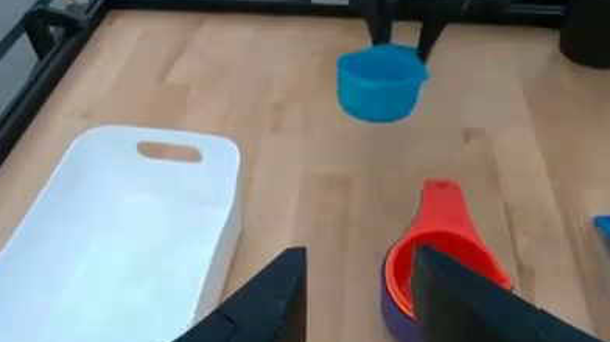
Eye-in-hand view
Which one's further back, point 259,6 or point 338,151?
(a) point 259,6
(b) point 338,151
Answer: (a) point 259,6
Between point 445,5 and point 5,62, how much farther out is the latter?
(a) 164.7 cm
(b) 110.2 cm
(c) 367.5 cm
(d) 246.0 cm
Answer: (a) 164.7 cm
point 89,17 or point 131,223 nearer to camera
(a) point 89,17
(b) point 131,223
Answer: (b) point 131,223
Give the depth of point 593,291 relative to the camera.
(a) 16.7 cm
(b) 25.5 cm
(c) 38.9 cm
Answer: (c) 38.9 cm
